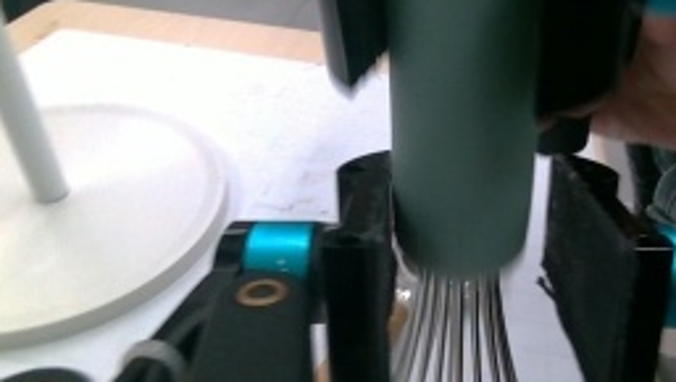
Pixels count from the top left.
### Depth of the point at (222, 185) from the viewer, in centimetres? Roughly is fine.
approx. 38 cm

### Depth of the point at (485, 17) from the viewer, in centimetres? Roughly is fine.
approx. 9 cm

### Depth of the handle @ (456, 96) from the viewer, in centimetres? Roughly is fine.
approx. 8 cm

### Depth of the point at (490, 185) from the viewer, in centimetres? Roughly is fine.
approx. 8 cm

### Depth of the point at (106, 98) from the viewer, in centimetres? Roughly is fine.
approx. 48 cm

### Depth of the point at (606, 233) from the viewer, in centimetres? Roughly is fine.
approx. 7 cm

